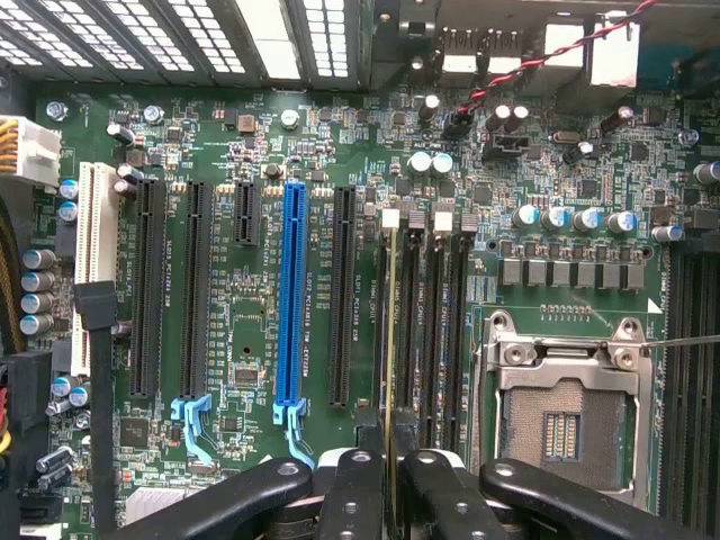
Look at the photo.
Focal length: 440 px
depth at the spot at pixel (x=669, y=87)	0.19 m.
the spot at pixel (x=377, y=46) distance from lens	0.18 m.
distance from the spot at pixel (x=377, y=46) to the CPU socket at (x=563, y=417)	0.17 m.
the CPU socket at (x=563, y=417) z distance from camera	0.19 m.
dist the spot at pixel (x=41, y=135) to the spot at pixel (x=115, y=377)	0.10 m.
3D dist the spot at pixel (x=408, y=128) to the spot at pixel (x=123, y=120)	0.12 m.
